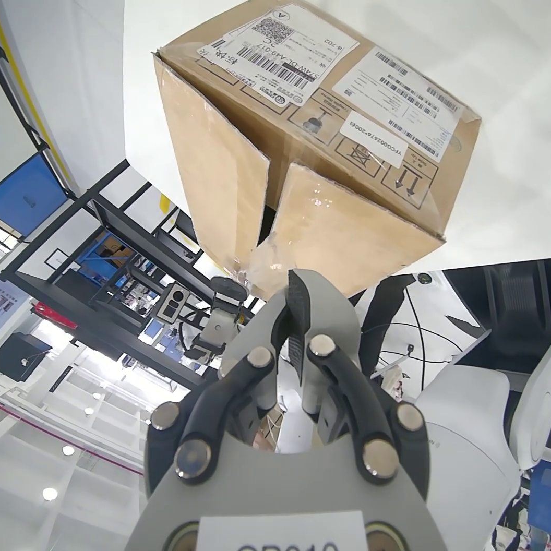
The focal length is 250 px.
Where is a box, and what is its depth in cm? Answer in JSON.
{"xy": [288, 111], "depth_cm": 16.2}
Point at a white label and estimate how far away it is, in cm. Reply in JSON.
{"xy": [395, 94], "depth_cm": 19.5}
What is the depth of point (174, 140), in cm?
22.8
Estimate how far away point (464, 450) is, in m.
0.449
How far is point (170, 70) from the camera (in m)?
0.159
